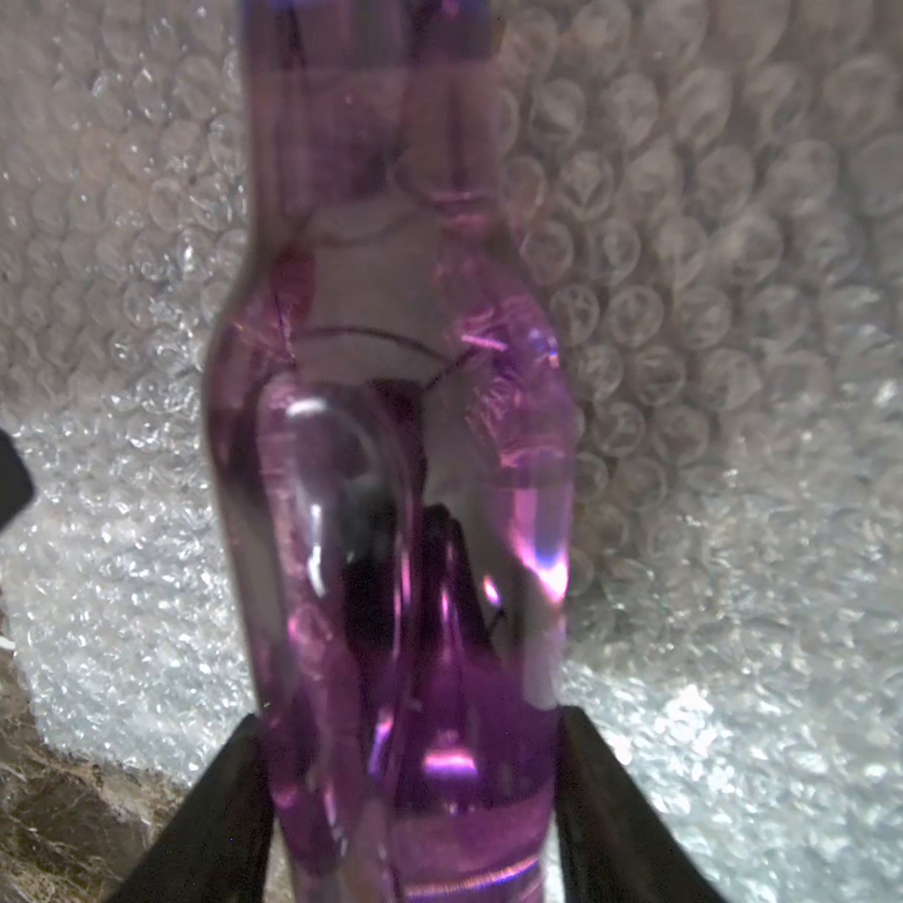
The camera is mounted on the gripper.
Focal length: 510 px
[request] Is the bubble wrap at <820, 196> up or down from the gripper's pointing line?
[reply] up
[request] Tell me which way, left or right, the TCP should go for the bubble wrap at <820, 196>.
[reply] right
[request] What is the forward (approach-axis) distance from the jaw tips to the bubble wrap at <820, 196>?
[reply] 2.3 cm
